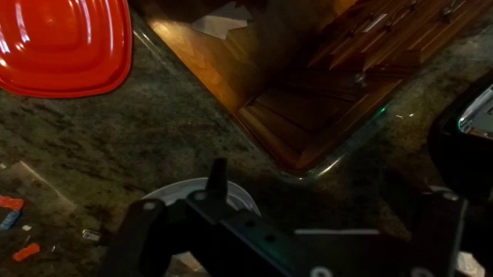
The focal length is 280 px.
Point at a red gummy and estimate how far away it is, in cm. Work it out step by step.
Location: (33, 248)
Opposite edges: (13, 258), (39, 245)
Span in the image = √((39 - 13)² + (258 - 245)²) = 29 px
Actual span ≈ 3.5 cm
Depth = focal length × actual span / span in the image = 280 × 3.5 / 29 = 33.8 cm
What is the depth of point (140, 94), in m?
0.340
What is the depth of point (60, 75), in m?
0.316
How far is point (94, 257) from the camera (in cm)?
38.0
